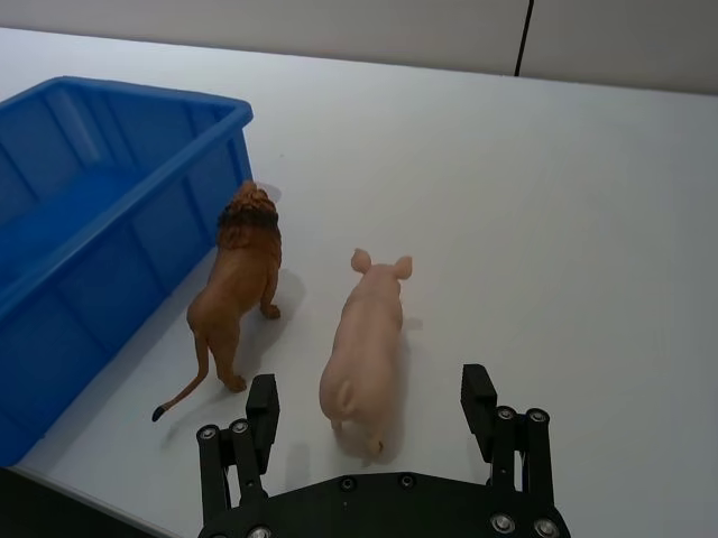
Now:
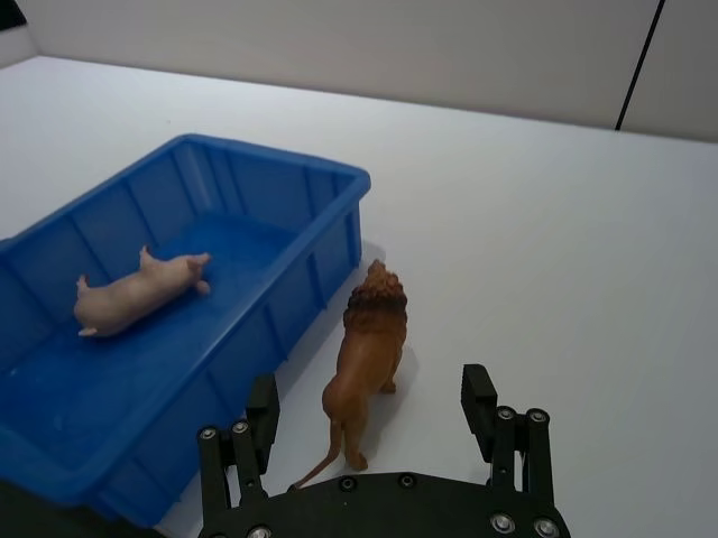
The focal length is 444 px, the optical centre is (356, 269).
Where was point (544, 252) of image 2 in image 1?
[437, 184]
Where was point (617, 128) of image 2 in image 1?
[516, 74]
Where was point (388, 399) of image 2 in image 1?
[272, 324]
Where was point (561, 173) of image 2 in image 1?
[459, 114]
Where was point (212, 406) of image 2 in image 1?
[74, 335]
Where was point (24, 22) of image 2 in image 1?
out of view
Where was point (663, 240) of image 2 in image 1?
[547, 168]
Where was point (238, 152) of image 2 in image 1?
[116, 93]
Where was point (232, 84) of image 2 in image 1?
[133, 44]
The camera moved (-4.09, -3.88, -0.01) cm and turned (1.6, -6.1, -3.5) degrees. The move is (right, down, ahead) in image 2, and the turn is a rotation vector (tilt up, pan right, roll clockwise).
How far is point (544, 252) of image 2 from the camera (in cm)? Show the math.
Match in image 1: (437, 184)
Lens distortion: small
Corrected for the turn = (437, 184) rotated by (-1.6, 6.1, 3.5) degrees = (491, 201)
Shift in x = 491 - 544 = -53 px
Pixels from centre = 491 - 356 = 135 px
Depth = (focal length * move right - pixels from centre * move ahead) / shift = (444 * (-4.09) - 135 * (-0.01)) / (-53) = (-1815.96 - (-1.35)) / (-53) = -1814.61 / (-53) = 34.2 cm
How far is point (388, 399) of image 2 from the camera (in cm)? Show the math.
Match in image 1: (272, 324)
Lens distortion: small
Corrected for the turn = (272, 324) rotated by (-1.6, 6.1, 3.5) degrees = (316, 332)
Shift in x = 316 - 388 = -72 px
Pixels from centre = 316 - 356 = -40 px
Depth = (focal length * move right - pixels from centre * move ahead) / shift = (444 * (-4.09) - (-40) * (-0.01)) / (-72) = (-1815.96 - 0.4) / (-72) = -1816.36 / (-72) = 25.2 cm
